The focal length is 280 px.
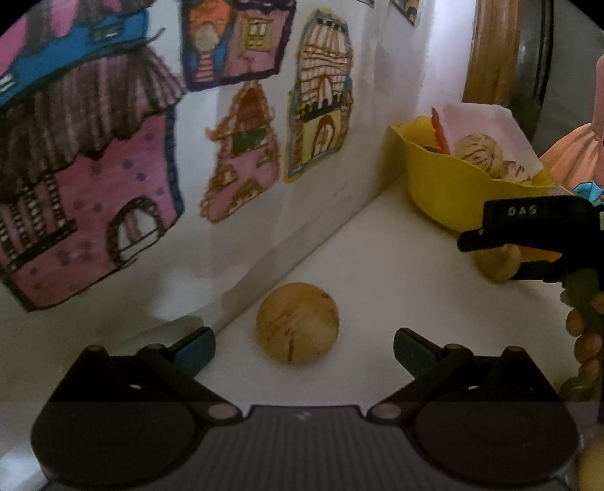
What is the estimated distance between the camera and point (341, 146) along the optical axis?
193 millimetres

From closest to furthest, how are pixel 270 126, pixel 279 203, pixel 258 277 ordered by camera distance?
pixel 270 126 < pixel 279 203 < pixel 258 277

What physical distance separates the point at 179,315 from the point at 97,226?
0.189ft

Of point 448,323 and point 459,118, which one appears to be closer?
point 448,323

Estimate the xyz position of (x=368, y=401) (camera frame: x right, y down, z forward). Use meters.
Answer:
(0.036, 0.077, 0.140)

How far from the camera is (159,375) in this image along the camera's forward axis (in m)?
0.07

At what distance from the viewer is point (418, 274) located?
23.1cm

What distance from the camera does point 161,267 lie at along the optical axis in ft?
0.32

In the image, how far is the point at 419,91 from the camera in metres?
0.34

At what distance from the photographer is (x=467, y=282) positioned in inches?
9.05

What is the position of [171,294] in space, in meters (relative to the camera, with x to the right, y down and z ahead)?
(-0.055, 0.013, 0.106)

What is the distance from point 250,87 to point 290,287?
0.10 m

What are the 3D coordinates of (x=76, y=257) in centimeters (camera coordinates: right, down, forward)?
(-7.2, -0.2, 6.7)

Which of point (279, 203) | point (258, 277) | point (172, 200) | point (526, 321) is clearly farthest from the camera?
point (526, 321)

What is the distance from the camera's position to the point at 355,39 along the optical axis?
0.480ft

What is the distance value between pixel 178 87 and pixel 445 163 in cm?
23.6

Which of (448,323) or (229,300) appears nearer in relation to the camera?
(229,300)

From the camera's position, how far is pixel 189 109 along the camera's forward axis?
2.96 inches

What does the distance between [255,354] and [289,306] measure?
1.61 inches

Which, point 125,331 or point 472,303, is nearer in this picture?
point 125,331

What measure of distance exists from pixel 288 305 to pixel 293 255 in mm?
82

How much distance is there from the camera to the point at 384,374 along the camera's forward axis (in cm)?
15.4

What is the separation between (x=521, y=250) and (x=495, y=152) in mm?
143
